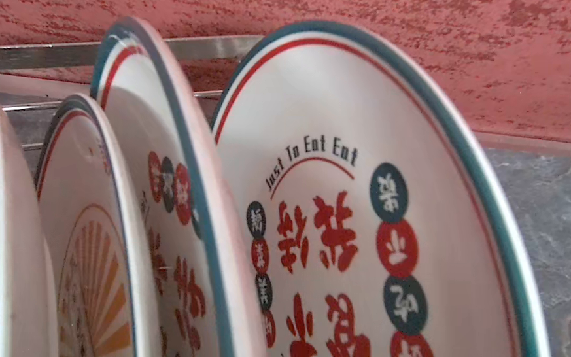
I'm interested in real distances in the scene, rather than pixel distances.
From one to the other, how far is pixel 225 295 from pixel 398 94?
8.3cm

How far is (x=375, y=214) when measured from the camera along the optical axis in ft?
0.490

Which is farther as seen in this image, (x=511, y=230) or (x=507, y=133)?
(x=507, y=133)

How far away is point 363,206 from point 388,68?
0.151 feet

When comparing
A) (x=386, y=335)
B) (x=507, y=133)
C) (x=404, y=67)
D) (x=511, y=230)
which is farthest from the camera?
(x=507, y=133)

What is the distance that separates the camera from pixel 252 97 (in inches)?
7.75

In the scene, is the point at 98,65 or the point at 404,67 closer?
the point at 404,67

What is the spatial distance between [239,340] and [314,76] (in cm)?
11.0

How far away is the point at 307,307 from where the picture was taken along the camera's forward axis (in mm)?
181

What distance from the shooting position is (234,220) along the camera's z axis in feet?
0.247

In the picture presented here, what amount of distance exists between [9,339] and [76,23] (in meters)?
0.269

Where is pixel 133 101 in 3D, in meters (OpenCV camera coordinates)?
(-0.050, -0.024, 0.139)

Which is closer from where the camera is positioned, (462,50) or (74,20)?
(74,20)

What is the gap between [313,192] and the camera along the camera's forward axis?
17.8 cm

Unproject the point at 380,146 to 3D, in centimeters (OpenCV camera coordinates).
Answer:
(3.0, -1.0, 14.2)

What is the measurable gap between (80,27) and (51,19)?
19 millimetres

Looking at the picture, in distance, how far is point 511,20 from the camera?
1.083 ft

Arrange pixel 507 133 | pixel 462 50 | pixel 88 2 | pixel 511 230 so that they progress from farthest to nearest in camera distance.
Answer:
1. pixel 507 133
2. pixel 462 50
3. pixel 88 2
4. pixel 511 230

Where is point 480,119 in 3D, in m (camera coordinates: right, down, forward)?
(0.185, -0.054, 0.434)

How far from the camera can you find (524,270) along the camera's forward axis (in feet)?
0.326

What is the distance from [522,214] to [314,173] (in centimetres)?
28.0

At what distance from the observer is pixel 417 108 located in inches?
4.81

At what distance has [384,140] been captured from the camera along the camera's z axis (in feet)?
0.458
